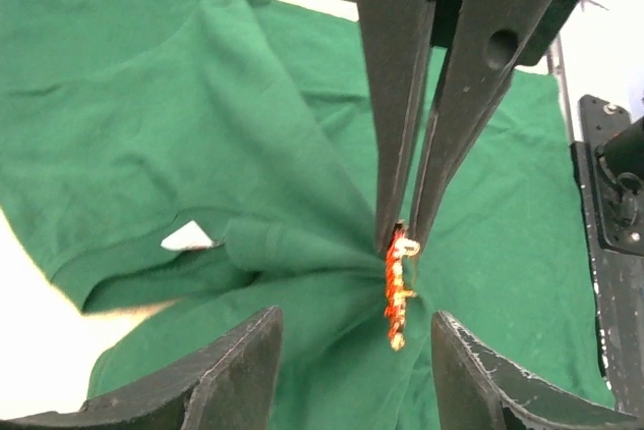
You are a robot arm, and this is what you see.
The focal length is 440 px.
### find the forward offset of the cloth at (161, 116) from the fingertips along the tool axis
Answer in m. Leave out the unit.
0.204

### find the forward offset of the tiny orange-red leaf-shaped brooch at (403, 249) from the fingertips along the tool axis
Answer in m. Leave out the unit.
0.014

### Left or right of the claw is the tiny orange-red leaf-shaped brooch at (403, 249)?
right

### Q: lateral offset of the cloth at (161, 116) from the end effector's fingertips. Answer in m.
left: 0.152

